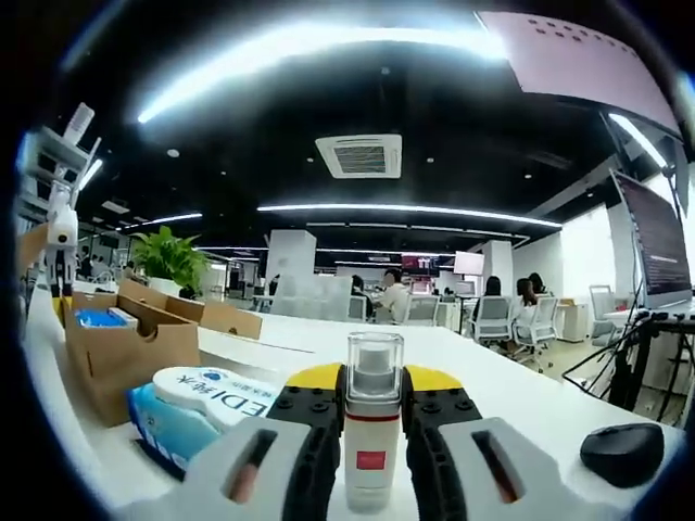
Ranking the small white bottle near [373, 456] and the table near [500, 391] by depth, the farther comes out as the table.
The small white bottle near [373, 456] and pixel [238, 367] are 0.33m apart.
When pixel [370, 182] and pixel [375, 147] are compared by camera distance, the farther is pixel [370, 182].
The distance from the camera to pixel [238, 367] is 0.32m.
